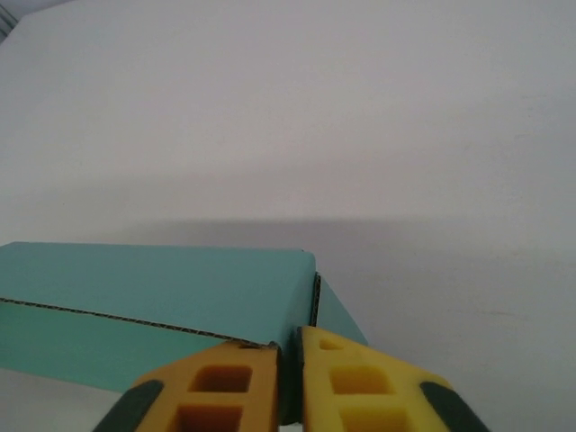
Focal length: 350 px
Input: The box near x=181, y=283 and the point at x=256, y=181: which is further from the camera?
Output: The point at x=256, y=181.
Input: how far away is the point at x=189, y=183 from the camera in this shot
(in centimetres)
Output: ~29.7 cm.
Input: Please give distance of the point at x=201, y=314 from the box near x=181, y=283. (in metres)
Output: ~0.020 m.
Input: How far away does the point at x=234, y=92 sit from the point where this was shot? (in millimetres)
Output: ~340 mm.
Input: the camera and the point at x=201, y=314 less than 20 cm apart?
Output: Yes.
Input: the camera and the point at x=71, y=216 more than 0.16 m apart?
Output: Yes.
